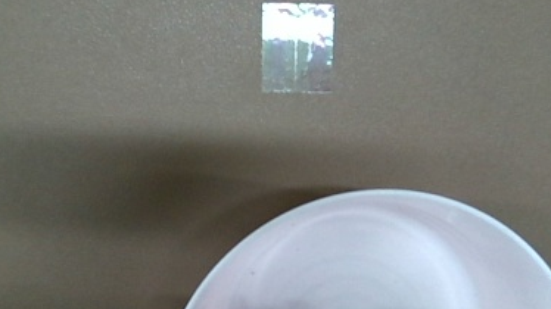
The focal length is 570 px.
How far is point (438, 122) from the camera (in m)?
0.196
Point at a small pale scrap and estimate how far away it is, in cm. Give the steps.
Pixel: (296, 28)
Endpoints: (298, 3), (298, 91)
Size in the image = 91 - 3 = 88 px
Actual size ≈ 3.0 cm
Depth = focal length × actual size / size in the image = 570 × 3.0 / 88 = 19.4 cm
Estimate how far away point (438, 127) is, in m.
0.197
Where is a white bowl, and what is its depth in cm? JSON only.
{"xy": [417, 303], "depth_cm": 18.5}
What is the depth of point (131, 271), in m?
0.196
